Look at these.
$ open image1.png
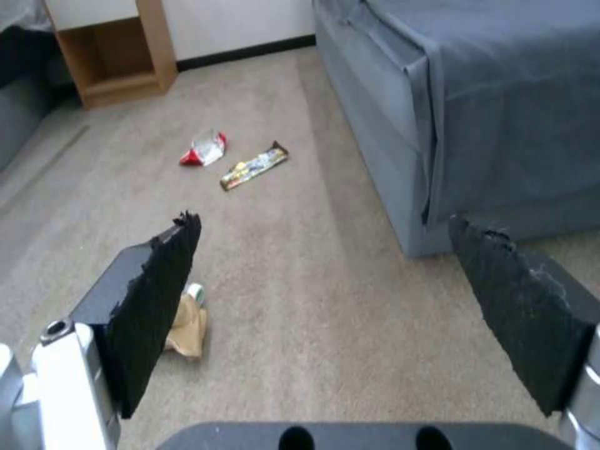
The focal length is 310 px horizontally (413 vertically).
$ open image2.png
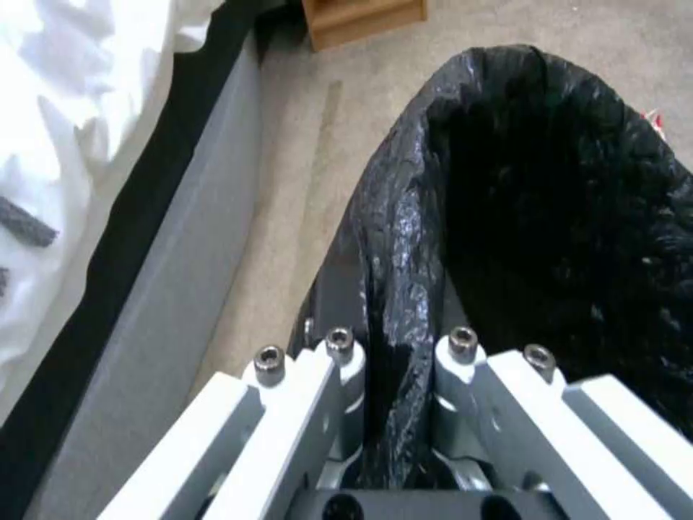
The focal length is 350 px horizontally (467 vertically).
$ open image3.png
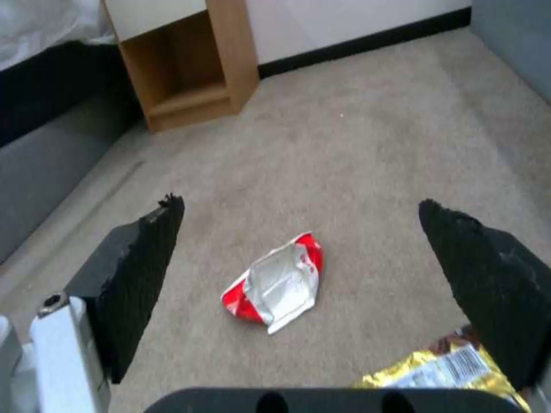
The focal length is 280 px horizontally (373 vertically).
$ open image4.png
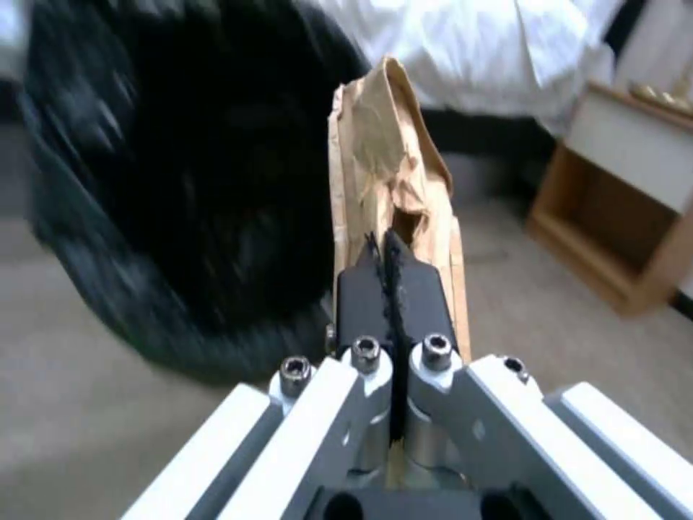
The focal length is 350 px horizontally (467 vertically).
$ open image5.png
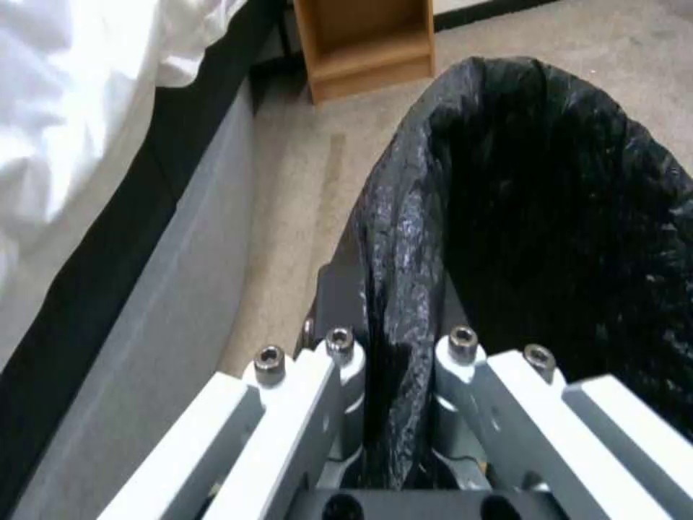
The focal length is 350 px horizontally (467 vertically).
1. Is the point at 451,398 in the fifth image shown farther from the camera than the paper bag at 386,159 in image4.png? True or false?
false
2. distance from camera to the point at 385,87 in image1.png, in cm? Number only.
53.3
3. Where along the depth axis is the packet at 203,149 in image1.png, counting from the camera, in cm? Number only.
96.6
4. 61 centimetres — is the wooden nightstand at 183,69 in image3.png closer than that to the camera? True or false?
false
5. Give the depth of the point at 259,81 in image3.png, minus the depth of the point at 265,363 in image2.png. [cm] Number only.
116.0
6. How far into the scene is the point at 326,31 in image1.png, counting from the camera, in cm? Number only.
115.0
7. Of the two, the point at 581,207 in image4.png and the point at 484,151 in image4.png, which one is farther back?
point at 581,207 in image4.png
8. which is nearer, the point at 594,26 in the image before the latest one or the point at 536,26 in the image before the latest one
point at 536,26 in the image before the latest one
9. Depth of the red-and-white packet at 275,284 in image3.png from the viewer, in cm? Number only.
38.4
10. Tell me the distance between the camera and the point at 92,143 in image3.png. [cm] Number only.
107.3
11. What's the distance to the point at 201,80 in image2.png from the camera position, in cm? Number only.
69.9
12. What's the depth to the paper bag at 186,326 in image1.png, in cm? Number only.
49.4
